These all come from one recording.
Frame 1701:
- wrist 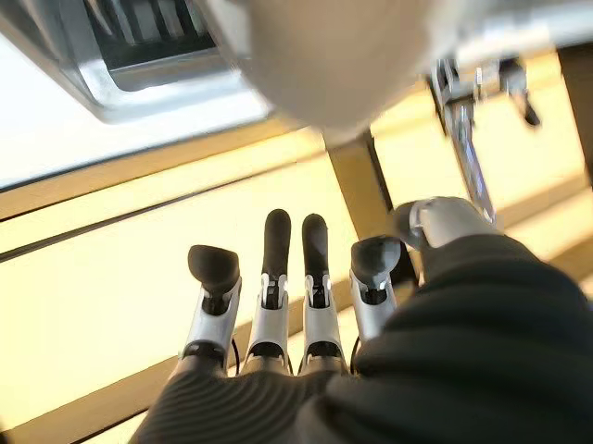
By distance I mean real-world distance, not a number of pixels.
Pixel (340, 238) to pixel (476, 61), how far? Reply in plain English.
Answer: ~27.9 centimetres
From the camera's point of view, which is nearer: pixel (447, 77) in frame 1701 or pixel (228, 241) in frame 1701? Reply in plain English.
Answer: Closer: pixel (447, 77) in frame 1701
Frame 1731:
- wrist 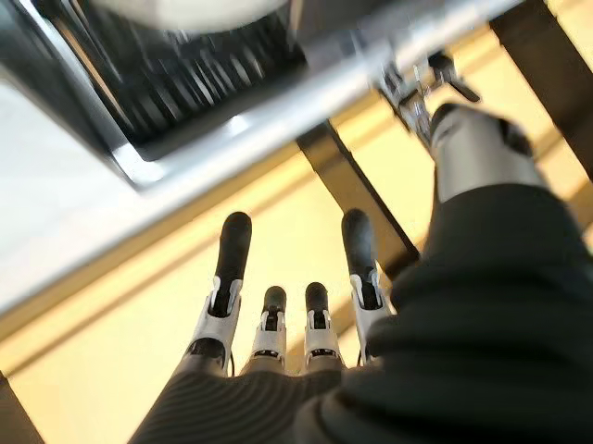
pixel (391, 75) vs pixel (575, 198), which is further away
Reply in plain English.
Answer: pixel (575, 198)
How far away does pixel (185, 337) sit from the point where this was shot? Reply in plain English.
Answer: The depth is 43.0 centimetres.
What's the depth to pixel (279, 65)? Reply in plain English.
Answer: Its depth is about 32.0 centimetres.
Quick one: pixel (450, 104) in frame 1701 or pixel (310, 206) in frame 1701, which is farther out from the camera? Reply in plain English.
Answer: Looks like pixel (310, 206) in frame 1701.
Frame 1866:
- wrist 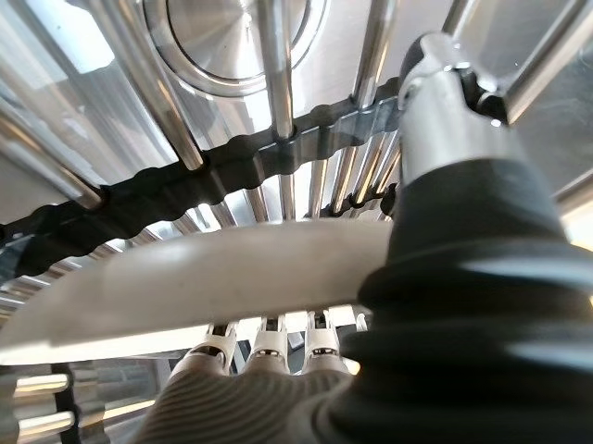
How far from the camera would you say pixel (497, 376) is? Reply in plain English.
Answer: Its depth is about 4.1 centimetres.
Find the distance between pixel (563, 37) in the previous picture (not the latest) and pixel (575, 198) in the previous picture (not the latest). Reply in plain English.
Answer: The distance is about 35.7 centimetres.
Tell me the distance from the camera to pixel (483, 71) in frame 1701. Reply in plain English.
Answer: Roughly 31.1 centimetres from the viewpoint.
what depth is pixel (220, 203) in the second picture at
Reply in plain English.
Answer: About 46.5 centimetres.
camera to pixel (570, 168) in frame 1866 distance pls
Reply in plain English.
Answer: Estimated at 35.5 centimetres.
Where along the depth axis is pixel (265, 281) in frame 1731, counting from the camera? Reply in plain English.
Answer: 46.7 centimetres.
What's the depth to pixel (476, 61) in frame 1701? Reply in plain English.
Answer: It's 31.3 centimetres away.
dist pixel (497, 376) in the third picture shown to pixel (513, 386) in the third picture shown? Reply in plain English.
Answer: It comes to 0.2 centimetres.
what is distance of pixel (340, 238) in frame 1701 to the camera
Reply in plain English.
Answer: It's 46.0 centimetres away.
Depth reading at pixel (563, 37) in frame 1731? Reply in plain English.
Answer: 60.8 centimetres from the camera.
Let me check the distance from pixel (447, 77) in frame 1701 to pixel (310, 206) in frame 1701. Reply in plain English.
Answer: approx 23.5 centimetres
